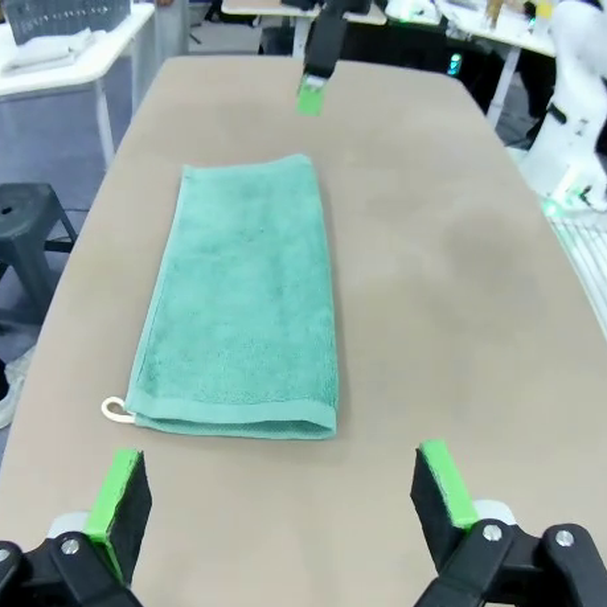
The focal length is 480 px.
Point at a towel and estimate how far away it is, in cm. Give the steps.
Location: (243, 311)
Edge pixels: (153, 290), (331, 299)
Size in the image = √((331 - 153)² + (299 - 290)²) = 178 px
Actual size ≈ 17.2 cm
Depth = focal length · actual size / size in the image = 480 · 17.2 / 178 = 46.4 cm
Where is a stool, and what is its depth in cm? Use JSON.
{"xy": [19, 225], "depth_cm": 120.2}
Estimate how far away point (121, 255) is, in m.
0.490
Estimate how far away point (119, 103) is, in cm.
241.1
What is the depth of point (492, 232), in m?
0.553
